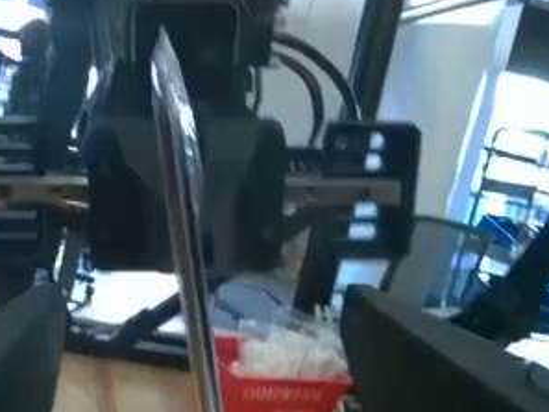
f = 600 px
Please tell me the depth of the spot at (82, 346) as seen from the camera. [centimeters]
Its depth is about 67.2 cm.

farther from camera: the spot at (507, 84) or the spot at (353, 159)?
That would be the spot at (507, 84).

What is the Euclidean distance between the spot at (239, 206) and the spot at (507, 84) (centimeters)?
About 514.6 cm, straight-line.

Check if the spot at (239, 206) is closer to camera than the spot at (341, 159).
yes

The spot at (41, 172) or the spot at (542, 54): which one is farther away from the camera?
The spot at (542, 54) is farther.

